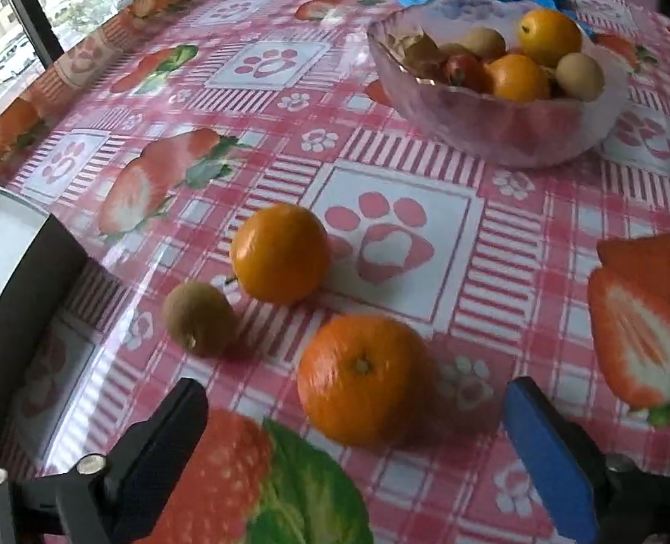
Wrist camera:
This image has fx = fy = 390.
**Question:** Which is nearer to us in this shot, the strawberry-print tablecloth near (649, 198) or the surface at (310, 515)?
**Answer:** surface at (310, 515)

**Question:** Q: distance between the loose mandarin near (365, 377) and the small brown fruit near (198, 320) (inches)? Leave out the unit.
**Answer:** 2.4

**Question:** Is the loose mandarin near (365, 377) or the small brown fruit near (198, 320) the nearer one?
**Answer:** loose mandarin

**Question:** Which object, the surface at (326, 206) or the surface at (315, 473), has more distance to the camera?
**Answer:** surface at (326, 206)

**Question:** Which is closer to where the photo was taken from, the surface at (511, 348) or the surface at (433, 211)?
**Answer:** surface at (511, 348)

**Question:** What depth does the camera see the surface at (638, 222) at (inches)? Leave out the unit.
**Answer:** 5.3

